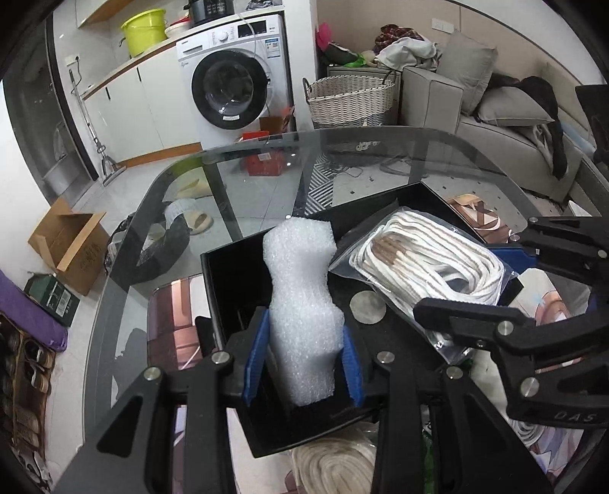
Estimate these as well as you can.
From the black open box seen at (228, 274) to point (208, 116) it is 1299 mm.
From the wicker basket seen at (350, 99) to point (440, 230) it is 916 mm.
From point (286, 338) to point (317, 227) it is 53 mm.
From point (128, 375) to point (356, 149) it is 476 mm.
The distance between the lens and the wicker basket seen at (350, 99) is 792 mm.
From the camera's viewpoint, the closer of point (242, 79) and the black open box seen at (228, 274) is the black open box seen at (228, 274).
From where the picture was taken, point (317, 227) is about 111 mm away.
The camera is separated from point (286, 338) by 98 mm.
